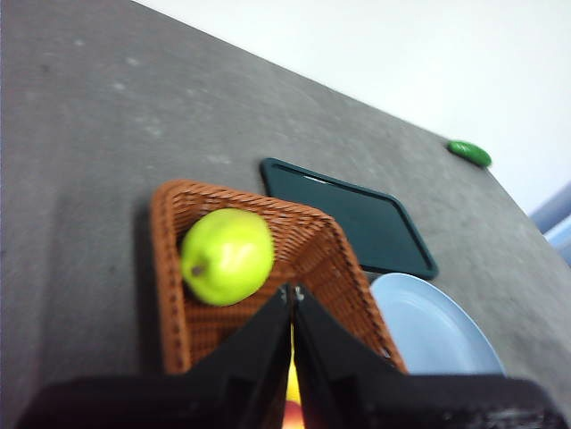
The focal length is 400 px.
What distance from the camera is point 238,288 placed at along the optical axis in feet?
0.98

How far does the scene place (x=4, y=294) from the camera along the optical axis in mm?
267

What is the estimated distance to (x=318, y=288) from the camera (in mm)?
400

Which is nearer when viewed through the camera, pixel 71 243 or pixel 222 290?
pixel 222 290

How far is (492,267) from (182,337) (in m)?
0.63

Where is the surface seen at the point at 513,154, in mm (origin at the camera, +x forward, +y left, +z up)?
(1207, -655, 180)

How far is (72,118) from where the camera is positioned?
16.13 inches

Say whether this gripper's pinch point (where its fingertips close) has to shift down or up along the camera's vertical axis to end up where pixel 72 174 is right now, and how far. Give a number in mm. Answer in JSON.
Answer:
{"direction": "up", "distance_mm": 63}

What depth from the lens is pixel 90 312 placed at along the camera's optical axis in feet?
0.95

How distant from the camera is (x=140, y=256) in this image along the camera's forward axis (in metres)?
0.34

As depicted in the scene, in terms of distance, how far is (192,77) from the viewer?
599 millimetres

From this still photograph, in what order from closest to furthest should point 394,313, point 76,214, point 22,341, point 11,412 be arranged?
point 11,412 → point 22,341 → point 76,214 → point 394,313

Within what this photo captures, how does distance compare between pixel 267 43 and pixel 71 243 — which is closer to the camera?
pixel 71 243

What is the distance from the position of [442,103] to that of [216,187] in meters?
0.83

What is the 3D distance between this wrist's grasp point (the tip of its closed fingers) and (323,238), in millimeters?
285

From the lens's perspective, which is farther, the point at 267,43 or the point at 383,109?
the point at 383,109

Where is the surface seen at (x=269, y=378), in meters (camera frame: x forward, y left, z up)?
(0.090, 0.005, -0.036)

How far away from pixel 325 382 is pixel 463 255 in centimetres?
67.5

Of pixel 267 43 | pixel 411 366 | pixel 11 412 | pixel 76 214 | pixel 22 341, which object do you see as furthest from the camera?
pixel 267 43

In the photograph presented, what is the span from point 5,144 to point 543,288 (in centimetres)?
86.7

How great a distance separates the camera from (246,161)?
20.78 inches

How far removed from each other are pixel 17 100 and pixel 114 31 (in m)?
0.23

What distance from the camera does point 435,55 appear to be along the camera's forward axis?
896 millimetres

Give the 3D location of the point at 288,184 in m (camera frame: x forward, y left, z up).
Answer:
(0.540, 0.005, 0.041)

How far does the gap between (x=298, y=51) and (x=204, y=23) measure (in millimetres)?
189

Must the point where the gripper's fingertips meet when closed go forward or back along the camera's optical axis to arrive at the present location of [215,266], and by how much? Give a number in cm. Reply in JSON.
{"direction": "forward", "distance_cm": 15.4}

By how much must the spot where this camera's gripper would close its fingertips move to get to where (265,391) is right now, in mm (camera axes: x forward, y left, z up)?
(-47, 6, -10)
